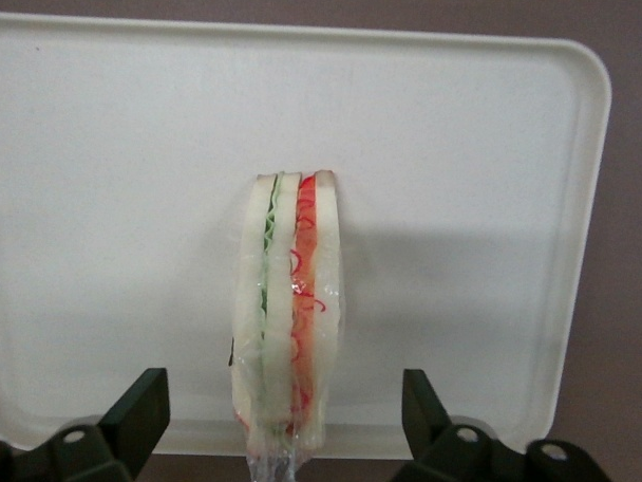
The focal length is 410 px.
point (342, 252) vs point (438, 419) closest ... point (438, 419)
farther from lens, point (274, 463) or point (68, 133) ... point (68, 133)
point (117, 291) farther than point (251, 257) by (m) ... 0.058
